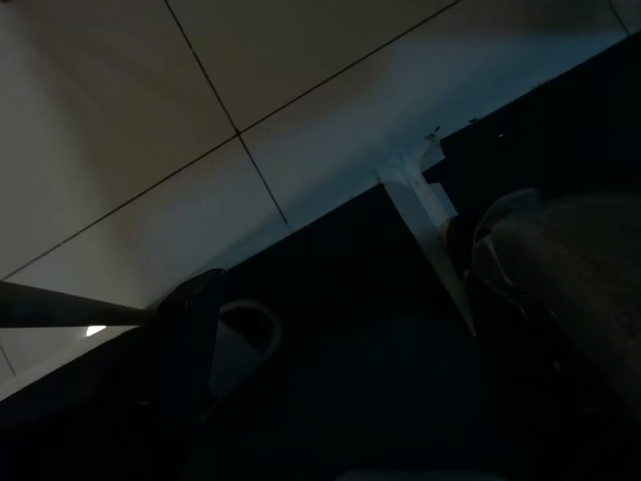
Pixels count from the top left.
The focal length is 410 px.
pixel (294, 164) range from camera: 62 cm
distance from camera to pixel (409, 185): 57 cm
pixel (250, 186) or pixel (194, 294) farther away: pixel (250, 186)
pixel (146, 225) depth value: 65 cm
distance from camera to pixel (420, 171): 57 cm
